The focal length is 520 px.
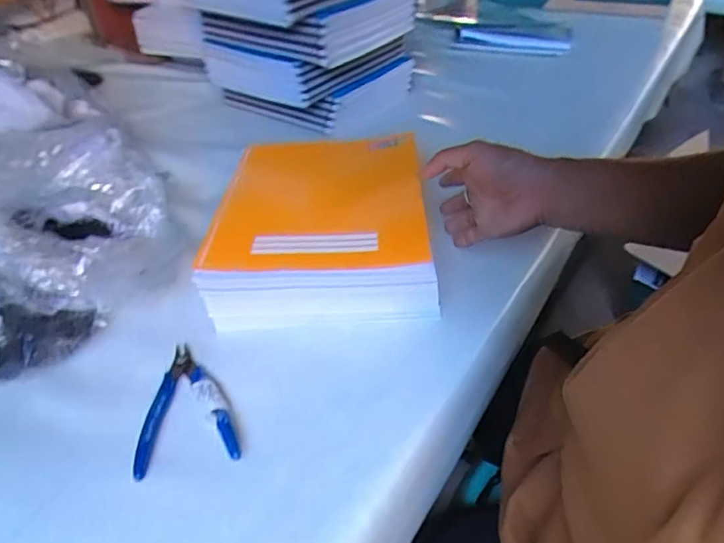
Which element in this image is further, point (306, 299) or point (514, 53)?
point (514, 53)

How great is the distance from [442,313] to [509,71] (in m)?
0.76

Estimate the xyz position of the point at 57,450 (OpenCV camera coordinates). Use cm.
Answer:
(-21.4, 12.6, 36.3)

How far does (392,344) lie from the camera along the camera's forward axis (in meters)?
0.45

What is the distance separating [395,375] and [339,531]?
13.5 centimetres

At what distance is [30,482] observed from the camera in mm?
344

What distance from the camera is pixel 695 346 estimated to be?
0.23m

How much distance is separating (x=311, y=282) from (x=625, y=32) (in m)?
1.09

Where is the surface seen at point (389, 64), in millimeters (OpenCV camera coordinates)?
(43, -320, 811)

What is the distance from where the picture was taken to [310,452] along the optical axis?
1.180 feet

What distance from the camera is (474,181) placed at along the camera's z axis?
423 mm

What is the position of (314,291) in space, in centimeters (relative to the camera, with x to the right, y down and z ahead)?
(-3.9, 1.7, 43.3)

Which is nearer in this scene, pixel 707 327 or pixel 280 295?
pixel 707 327

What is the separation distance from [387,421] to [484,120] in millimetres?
833

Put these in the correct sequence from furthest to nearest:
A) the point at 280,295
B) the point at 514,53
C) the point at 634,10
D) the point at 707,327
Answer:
the point at 634,10
the point at 514,53
the point at 280,295
the point at 707,327

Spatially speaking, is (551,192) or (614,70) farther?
(614,70)

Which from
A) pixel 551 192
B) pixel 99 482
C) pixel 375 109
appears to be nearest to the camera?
pixel 99 482

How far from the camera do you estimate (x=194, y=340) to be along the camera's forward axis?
44.8 cm

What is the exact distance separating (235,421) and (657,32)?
1.26 metres

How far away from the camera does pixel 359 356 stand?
439 mm

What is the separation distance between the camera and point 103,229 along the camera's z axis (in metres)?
0.50

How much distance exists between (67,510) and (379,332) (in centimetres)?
26.0

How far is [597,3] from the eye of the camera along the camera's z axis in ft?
3.84
